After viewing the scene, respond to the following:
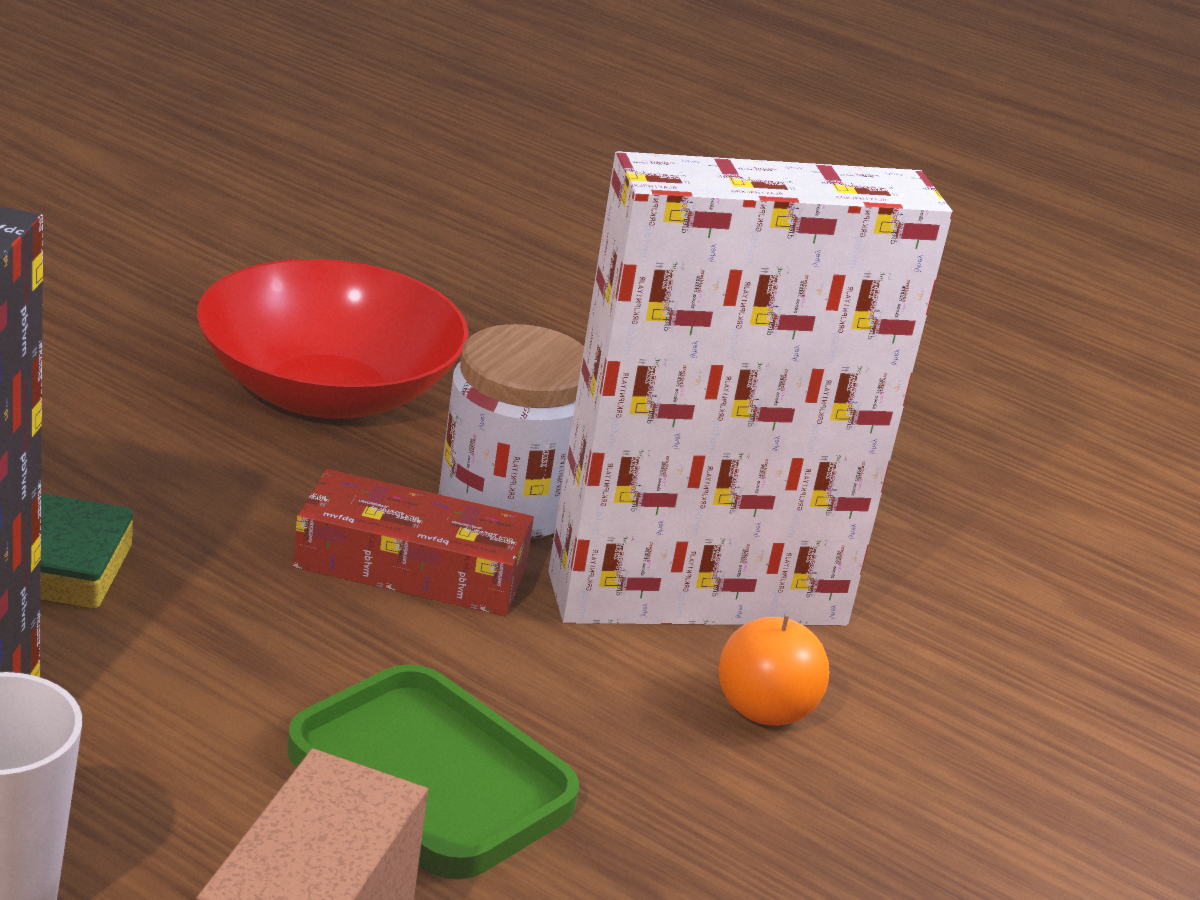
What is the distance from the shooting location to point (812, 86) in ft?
6.768

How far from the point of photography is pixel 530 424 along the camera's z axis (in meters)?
1.227

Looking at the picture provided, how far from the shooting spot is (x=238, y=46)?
6.328ft

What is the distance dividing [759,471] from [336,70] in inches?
34.97

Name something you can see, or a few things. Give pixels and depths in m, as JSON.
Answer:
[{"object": "jar", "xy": [512, 421], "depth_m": 1.226}]

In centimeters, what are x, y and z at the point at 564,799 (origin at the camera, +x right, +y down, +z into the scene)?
(-1.8, 17.9, 105.2)

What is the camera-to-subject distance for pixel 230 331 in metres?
1.401

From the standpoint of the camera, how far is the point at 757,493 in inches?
46.62

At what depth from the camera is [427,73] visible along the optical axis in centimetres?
194.0

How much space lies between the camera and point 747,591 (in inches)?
48.06

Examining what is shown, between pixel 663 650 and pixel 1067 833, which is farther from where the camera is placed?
pixel 663 650

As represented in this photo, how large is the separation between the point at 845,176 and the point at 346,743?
1.341 feet

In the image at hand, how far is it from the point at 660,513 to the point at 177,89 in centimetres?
83.8

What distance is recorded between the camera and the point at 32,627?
3.358ft

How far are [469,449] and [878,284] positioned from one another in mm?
278

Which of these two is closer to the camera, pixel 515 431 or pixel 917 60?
pixel 515 431

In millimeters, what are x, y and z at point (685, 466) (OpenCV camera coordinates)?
(48, 9, 1165)

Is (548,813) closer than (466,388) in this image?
Yes
